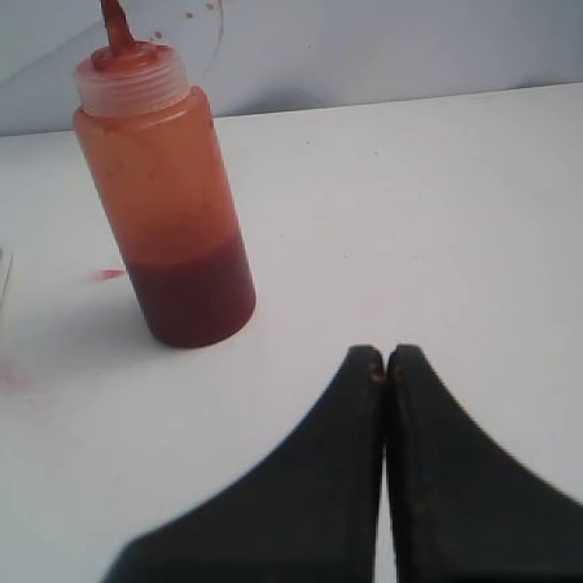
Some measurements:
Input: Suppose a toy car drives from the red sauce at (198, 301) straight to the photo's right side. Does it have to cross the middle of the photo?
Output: yes
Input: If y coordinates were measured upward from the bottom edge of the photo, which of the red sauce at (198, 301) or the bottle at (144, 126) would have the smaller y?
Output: the red sauce
